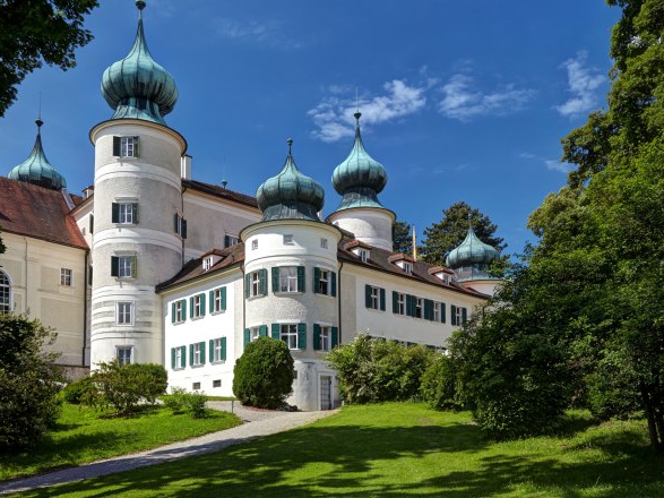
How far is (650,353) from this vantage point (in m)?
11.6

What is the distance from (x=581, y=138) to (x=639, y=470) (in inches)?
639

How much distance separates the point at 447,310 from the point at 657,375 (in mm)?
33160

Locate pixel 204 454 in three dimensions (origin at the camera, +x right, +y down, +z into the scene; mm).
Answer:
(-3110, 4993, 18876)

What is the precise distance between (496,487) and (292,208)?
23748 millimetres

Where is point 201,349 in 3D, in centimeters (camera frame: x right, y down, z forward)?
(-625, 481, 3728)

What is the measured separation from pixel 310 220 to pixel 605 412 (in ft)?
68.8

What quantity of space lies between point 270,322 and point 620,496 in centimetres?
2408

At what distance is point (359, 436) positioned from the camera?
19963mm

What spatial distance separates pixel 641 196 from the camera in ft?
43.1

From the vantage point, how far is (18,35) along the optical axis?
15925 millimetres

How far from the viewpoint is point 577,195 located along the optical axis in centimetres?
2956

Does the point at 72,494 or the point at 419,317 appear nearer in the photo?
the point at 72,494

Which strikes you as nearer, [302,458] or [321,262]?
[302,458]

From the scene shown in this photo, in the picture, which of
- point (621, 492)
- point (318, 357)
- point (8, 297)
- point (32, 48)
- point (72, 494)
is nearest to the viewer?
point (621, 492)

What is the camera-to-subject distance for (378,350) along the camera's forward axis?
2981 cm

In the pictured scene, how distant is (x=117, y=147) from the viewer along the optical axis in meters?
40.0

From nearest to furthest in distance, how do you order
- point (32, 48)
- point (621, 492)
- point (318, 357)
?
point (621, 492) < point (32, 48) < point (318, 357)

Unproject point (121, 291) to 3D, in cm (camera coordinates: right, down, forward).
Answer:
(-1071, 216, 3938)

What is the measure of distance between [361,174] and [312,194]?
1622 centimetres

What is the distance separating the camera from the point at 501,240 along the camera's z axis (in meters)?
68.4

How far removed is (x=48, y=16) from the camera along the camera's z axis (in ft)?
51.0

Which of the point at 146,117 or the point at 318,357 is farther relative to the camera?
the point at 146,117
